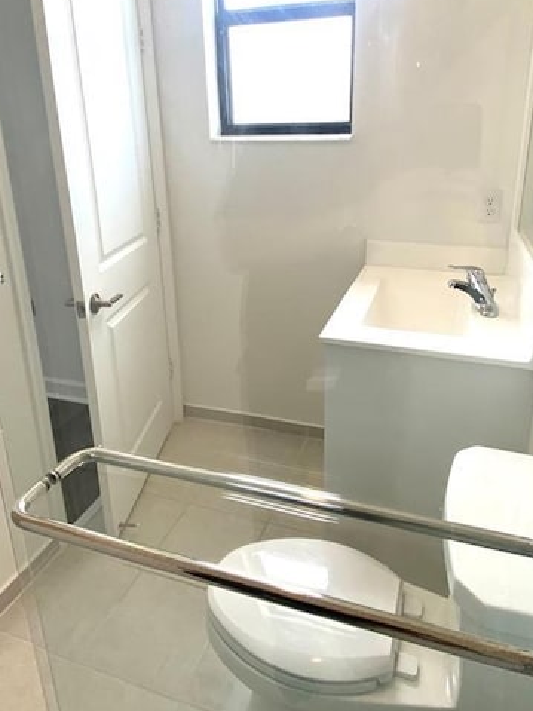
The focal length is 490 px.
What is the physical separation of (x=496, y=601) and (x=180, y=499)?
3.54 ft

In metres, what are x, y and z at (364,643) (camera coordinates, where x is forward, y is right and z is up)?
(1.02, 0.19, -0.53)

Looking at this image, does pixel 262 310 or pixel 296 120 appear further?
pixel 262 310

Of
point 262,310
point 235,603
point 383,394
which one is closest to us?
point 235,603

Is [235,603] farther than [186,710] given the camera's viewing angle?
No

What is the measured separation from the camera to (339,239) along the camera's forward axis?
178 centimetres

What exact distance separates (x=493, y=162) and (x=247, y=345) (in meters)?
1.16

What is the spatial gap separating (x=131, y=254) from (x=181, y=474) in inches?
36.0

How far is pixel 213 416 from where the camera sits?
7.24 feet

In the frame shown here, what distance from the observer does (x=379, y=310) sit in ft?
5.30

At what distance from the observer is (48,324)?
1986 millimetres

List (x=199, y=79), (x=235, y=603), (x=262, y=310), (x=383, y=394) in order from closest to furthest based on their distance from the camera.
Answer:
1. (x=235, y=603)
2. (x=383, y=394)
3. (x=199, y=79)
4. (x=262, y=310)

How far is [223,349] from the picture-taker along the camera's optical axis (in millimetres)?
2108

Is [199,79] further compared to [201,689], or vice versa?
[199,79]

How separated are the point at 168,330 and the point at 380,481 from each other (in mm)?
1057

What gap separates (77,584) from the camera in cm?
149

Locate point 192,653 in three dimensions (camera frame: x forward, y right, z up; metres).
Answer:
(1.41, -0.18, -0.74)

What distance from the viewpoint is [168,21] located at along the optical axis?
5.21 ft

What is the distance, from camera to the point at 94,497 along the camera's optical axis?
5.45 feet

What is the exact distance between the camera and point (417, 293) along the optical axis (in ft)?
5.37

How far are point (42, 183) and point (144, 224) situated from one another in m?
0.45

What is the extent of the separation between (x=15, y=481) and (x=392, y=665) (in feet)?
3.82

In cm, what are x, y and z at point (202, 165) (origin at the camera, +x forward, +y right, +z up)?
(178, -24, 74)
